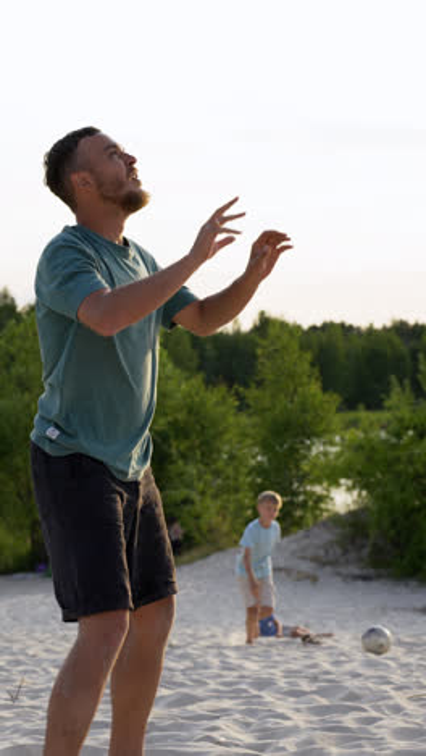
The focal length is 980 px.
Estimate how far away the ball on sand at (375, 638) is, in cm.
721.1
